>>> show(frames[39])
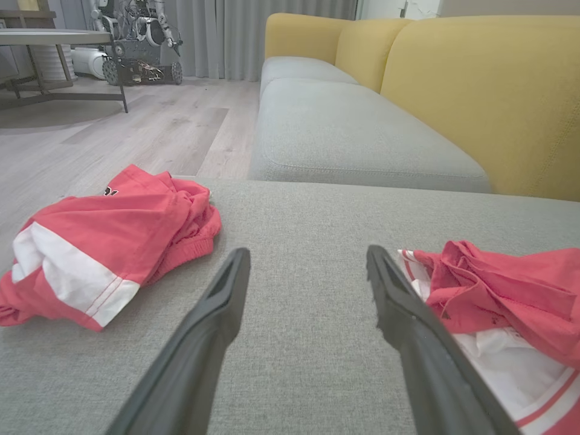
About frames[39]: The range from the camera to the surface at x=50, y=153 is 140.3 centimeters.
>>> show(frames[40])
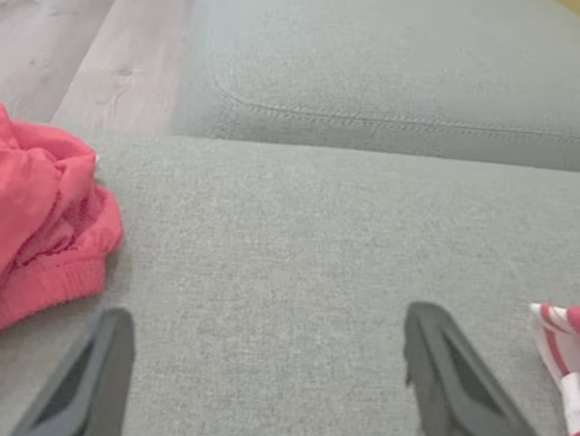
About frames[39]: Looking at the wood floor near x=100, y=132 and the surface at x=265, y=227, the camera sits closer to the surface at x=265, y=227.
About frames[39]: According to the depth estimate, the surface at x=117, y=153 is 145.6 centimeters from the camera.
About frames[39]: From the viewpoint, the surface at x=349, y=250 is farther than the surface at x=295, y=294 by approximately 5.2 centimeters.
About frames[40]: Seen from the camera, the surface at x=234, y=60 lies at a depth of 68.8 centimeters.
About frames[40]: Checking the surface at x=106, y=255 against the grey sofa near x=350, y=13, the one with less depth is the surface at x=106, y=255.
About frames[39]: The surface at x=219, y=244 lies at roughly 30.9 centimeters from the camera.
